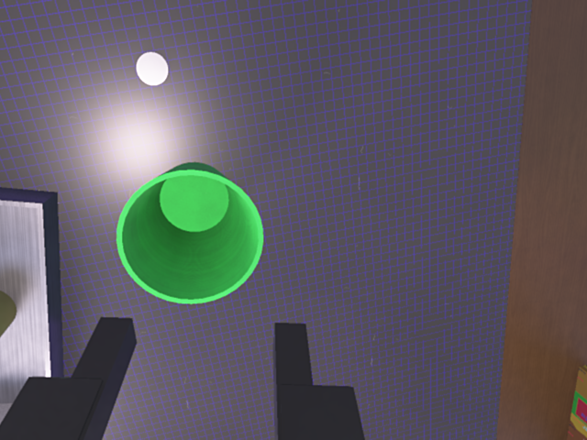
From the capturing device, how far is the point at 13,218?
28.8 centimetres

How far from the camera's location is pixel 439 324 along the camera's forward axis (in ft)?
1.388

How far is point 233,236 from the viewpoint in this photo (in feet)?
0.957

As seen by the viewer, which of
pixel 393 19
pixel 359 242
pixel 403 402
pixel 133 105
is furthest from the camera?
pixel 403 402

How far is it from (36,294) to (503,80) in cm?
43.9

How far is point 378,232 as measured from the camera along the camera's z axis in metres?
0.369

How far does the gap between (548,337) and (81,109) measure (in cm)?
189.5

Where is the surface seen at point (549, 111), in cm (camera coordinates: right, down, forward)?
(80.6, -34.4, 130.0)

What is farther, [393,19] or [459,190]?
[459,190]

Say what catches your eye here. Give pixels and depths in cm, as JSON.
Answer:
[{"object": "coin", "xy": [152, 68], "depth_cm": 27.7}, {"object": "cup", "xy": [190, 235], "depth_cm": 31.8}]

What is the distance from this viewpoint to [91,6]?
10.13 inches

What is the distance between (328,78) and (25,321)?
33.1cm

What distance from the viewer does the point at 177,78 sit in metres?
0.285

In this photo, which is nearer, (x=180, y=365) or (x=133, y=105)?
(x=133, y=105)

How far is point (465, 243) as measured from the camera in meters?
0.394

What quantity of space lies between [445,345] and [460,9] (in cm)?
32.6

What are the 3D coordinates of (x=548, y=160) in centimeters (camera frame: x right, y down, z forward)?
(84.2, -19.6, 136.2)

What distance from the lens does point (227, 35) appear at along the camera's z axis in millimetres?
284
